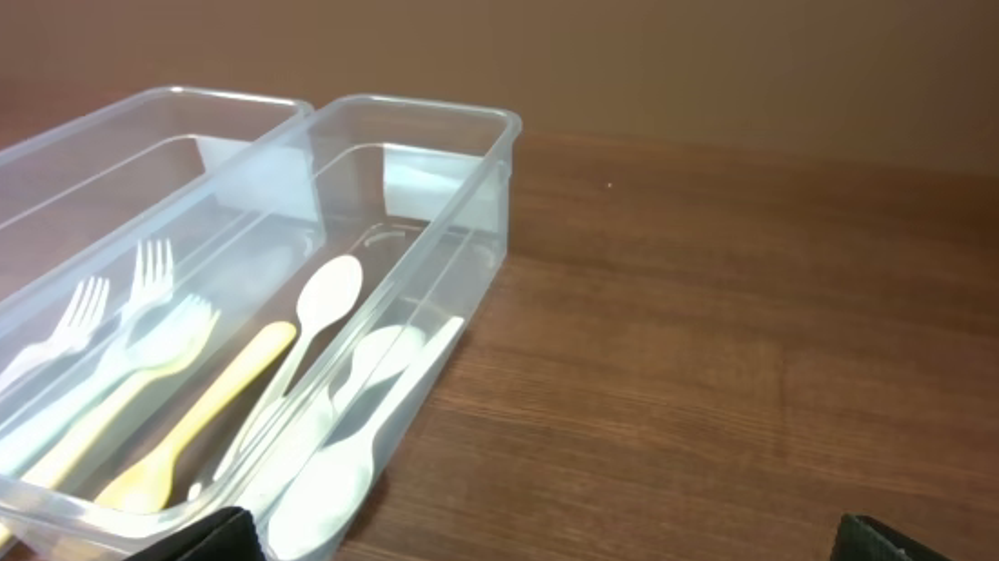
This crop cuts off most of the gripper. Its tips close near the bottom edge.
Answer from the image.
Forward gap along the approach axis between gripper tips and the white spoon at (x=322, y=500)?
=> Approximately 13 cm
Say the depth of the yellow spoon at (x=137, y=492).
=> Approximately 26 cm
left or right to line up w/ the white spoon at (x=322, y=500)?
=> Left
gripper has to go left to reach the yellow spoon at (x=137, y=492)? (Y/N)
=> Y
